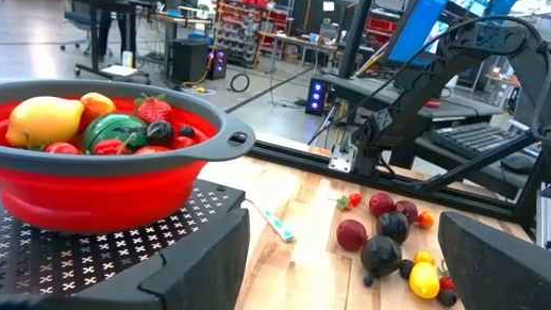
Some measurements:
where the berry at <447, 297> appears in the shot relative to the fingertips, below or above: Below.
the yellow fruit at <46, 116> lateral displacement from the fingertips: 22.9cm left.
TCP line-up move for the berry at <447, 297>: 16.9cm right; 27.4cm down.
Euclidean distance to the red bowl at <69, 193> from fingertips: 18.7cm.
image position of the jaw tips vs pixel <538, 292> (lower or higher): Higher.
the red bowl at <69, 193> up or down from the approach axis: Down.
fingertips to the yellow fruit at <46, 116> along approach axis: 17.6cm.
